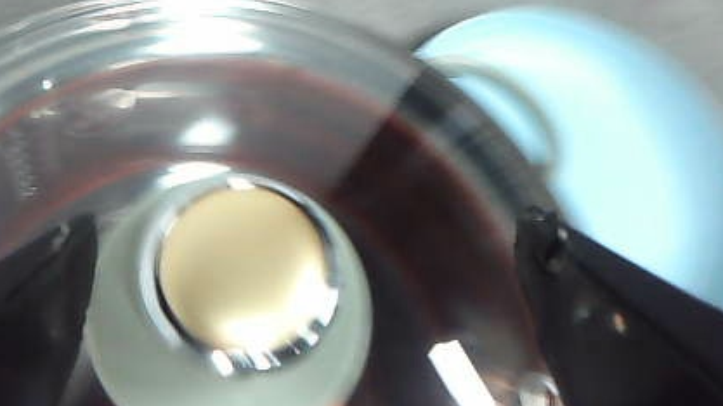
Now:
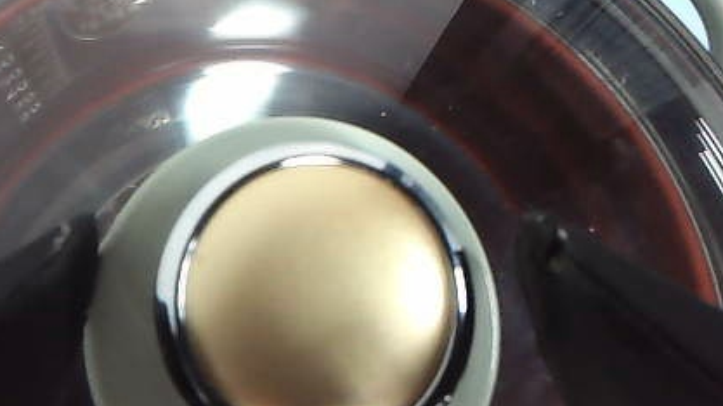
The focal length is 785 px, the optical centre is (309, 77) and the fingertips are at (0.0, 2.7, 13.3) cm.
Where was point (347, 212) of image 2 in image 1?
[265, 216]
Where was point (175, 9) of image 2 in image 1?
[150, 117]
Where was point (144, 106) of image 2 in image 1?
[120, 192]
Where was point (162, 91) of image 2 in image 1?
[134, 181]
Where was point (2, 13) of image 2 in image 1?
[19, 110]
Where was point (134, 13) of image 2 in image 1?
[117, 118]
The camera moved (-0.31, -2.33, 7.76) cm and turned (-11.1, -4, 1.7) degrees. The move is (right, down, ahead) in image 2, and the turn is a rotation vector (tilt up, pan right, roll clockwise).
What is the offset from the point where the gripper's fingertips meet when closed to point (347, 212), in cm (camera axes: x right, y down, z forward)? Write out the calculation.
Same point in image 1: (265, 216)
Lens distortion: small
Corrected for the turn = (265, 216) rotated by (11.1, 4, -1.7) degrees = (322, 63)
Disparity in y = 63 - 212 = -149 px
Pixels from centre = 63 - 77 = -14 px
Depth = (focal length × move down - pixels from centre × move ahead) / disparity = (785 × (-2.33) - (-14) × 7.76) / (-149) = (-1829.05 - (-108.64)) / (-149) = -1720.41 / (-149) = 11.5 cm
Right of the camera = (x - centre x) × depth / focal length = (347 - 309) × 11.5 / 785 = 0.6 cm
Down from the camera = (y - centre y) × depth / focal length = (212 - 77) × 11.5 / 785 = 2.0 cm
From the fingertips = (right, down, depth) - fingertips = (0.6, 2.0, 11.5) - (0.0, 2.7, 13.3) = (0.6, -0.7, -1.8) cm
If I closed now, would that point be between the fingertips? maybe
